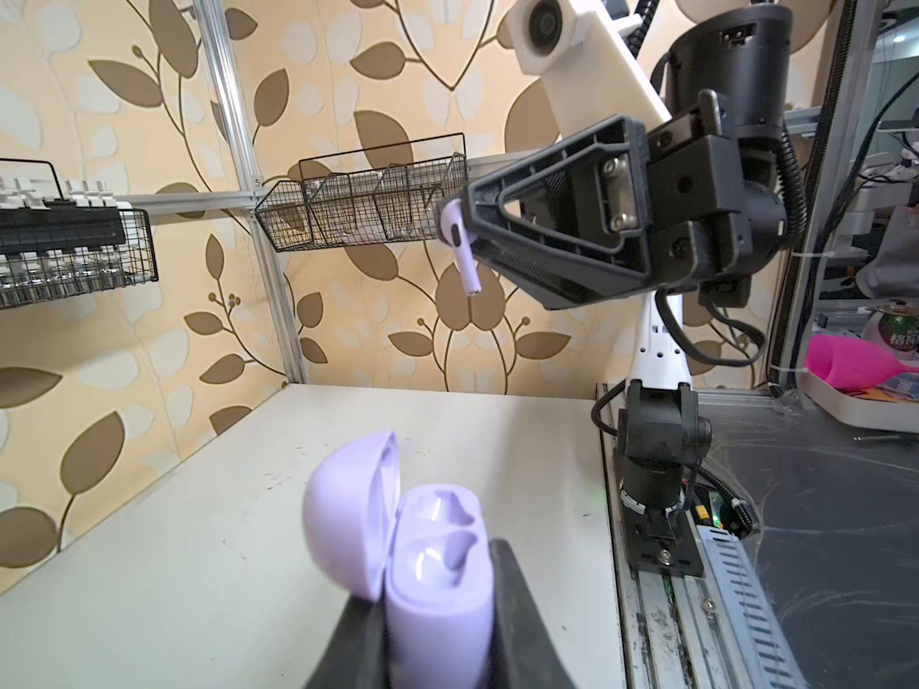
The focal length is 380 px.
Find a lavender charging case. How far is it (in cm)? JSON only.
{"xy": [405, 549], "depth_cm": 7.2}
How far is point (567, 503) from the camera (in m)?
0.50
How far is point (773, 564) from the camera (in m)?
0.39
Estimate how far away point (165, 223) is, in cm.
69.5
